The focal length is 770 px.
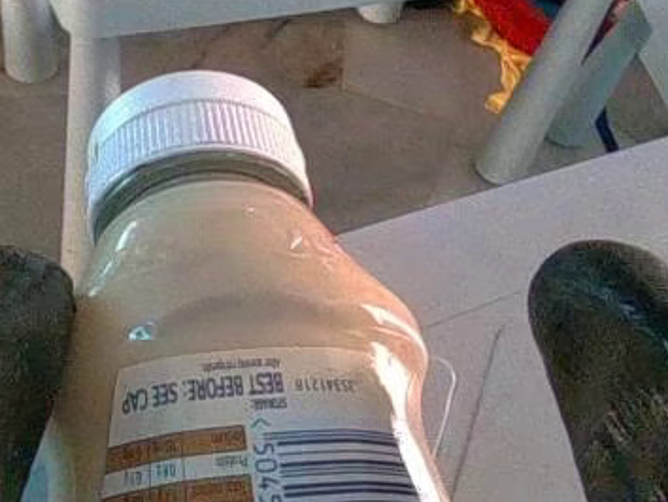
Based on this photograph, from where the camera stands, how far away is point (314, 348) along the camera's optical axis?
0.300 ft

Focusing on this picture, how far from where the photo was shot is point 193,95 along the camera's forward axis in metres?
0.124

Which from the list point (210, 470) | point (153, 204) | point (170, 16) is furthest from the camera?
point (170, 16)

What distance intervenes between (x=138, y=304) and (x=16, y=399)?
22 millimetres

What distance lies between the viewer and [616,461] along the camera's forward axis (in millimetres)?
84

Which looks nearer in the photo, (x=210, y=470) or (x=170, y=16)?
(x=210, y=470)

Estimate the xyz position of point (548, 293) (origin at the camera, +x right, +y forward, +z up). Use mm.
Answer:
(26, 97, -5)

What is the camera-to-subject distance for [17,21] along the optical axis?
1.075m

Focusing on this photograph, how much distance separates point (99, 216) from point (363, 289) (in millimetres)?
43

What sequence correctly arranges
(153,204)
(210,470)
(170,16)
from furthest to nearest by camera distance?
(170,16) > (153,204) > (210,470)

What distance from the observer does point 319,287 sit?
0.101 metres

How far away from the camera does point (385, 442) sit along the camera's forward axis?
87 millimetres

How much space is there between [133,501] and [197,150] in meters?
0.057

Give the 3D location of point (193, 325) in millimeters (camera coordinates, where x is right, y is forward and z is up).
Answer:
(-17, 90, -9)

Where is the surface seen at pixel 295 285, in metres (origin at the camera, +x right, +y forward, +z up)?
(-0.005, 0.099, -0.005)

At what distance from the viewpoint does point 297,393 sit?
0.085 m

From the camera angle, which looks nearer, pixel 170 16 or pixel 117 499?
pixel 117 499

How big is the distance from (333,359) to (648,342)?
0.110ft

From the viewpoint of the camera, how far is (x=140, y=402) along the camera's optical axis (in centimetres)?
8.4

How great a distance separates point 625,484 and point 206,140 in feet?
0.240

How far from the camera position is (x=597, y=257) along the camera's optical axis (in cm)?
9.3

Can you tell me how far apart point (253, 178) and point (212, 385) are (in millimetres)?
43

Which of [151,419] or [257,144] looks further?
[257,144]
